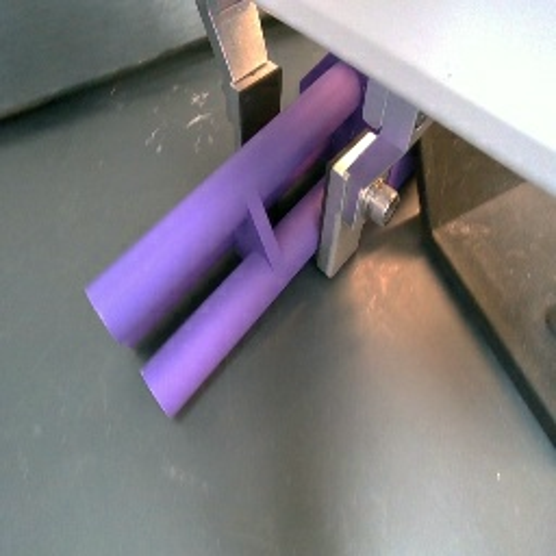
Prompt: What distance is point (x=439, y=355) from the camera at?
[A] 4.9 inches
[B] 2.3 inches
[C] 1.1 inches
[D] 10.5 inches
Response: A

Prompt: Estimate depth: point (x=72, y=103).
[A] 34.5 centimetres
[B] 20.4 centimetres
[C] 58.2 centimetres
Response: B

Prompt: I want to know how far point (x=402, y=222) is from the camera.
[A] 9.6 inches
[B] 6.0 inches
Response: B

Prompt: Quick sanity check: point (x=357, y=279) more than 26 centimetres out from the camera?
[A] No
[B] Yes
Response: A

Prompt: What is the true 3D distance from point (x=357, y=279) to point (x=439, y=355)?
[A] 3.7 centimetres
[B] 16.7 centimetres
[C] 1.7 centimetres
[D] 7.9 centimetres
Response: A

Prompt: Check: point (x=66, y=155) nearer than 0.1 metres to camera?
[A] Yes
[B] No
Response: B

